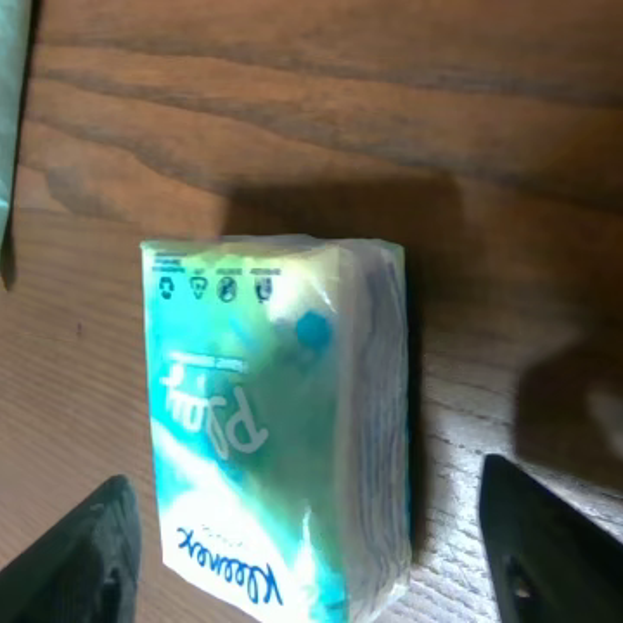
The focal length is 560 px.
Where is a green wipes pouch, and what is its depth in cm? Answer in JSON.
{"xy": [272, 310], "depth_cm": 9.3}
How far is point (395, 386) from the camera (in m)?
0.10
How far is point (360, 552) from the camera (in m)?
0.10
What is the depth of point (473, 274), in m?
0.10
